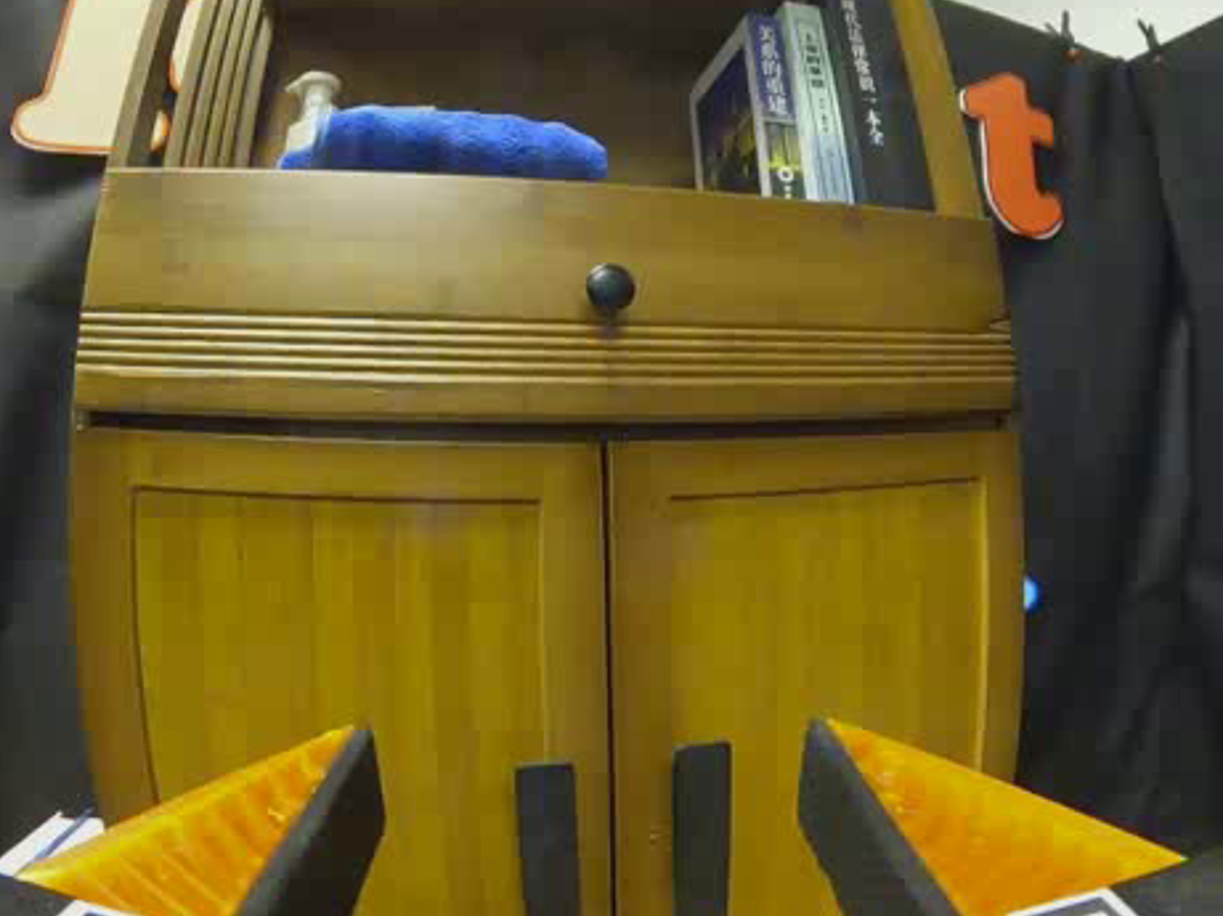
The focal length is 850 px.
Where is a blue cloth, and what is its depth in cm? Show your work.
Pixel: (380, 136)
Edges: (320, 136), (604, 148)
Size in pixels = √((604 − 320)² + (148 − 136)²) = 284 px
True size ≈ 16.8 cm
Depth = focal length × true size ÷ size in pixels = 850 × 16.8 ÷ 284 = 50.3 cm
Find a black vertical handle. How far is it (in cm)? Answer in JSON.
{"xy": [699, 768], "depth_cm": 38.8}
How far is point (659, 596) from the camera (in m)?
0.417
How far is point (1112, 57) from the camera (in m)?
1.251
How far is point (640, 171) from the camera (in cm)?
83.7
